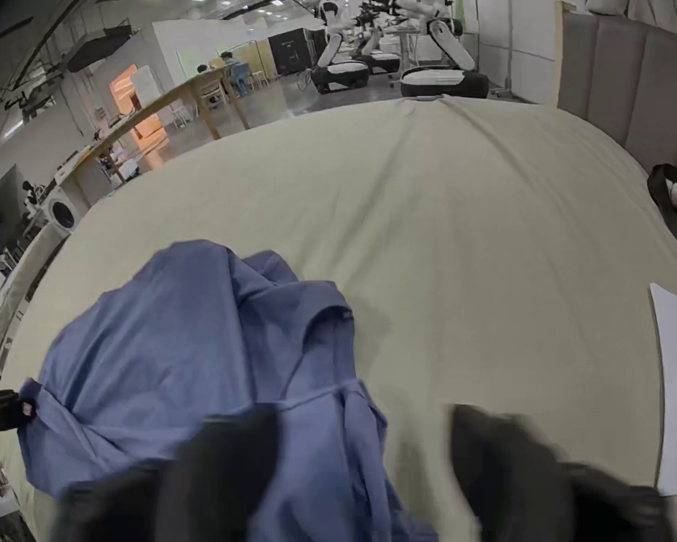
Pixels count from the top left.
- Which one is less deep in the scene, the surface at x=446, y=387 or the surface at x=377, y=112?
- the surface at x=446, y=387
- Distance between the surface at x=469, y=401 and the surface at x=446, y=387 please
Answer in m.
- 0.018 m
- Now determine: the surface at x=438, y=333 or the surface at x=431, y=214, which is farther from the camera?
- the surface at x=431, y=214
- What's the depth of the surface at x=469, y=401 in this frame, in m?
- 0.141 m
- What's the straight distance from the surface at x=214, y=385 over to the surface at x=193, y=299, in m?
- 0.091 m
